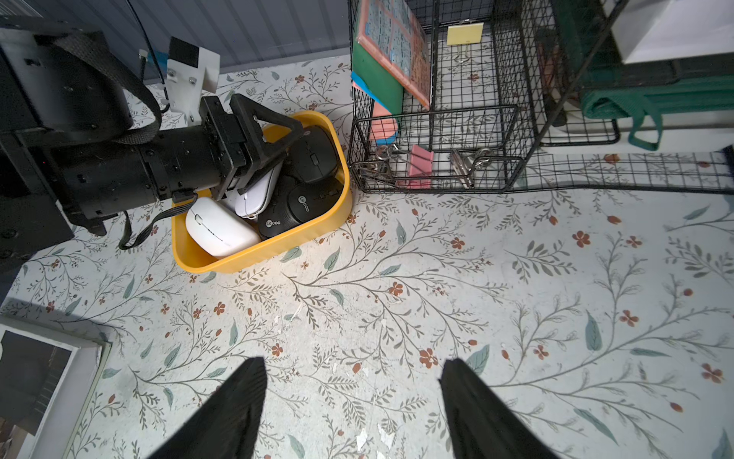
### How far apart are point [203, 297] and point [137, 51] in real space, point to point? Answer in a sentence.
The 3D distance between point [203, 297] and point [137, 51] comes to 546 mm.

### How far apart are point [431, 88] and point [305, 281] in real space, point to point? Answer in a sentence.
The 3D distance between point [431, 88] and point [305, 281] comes to 301 mm.

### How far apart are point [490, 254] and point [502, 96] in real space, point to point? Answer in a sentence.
The 3D distance between point [490, 254] and point [502, 96] comes to 219 mm.

